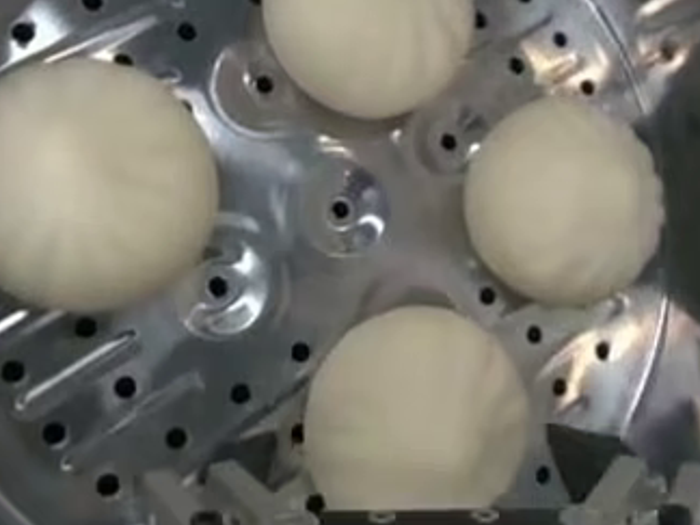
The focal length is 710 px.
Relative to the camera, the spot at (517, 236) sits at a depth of 23.4cm.
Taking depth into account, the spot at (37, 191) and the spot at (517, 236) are 14.4cm apart.
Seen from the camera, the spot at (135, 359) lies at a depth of 23.3cm.
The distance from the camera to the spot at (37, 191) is 19.1cm.
